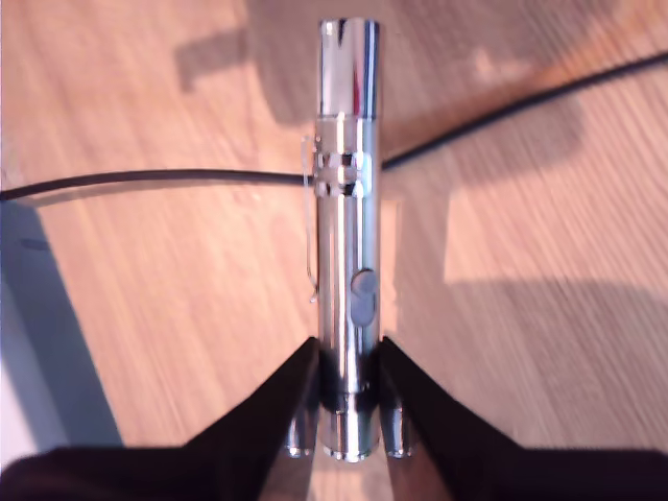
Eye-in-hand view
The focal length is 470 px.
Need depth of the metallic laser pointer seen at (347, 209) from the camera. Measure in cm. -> ~11.2 centimetres
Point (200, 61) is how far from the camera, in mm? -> ~206 millimetres
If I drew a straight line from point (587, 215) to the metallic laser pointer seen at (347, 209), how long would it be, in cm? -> ~12.7 centimetres
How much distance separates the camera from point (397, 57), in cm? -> ~19.9 centimetres
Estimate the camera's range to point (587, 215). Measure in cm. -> ~19.3 centimetres
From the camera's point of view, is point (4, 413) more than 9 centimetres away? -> yes
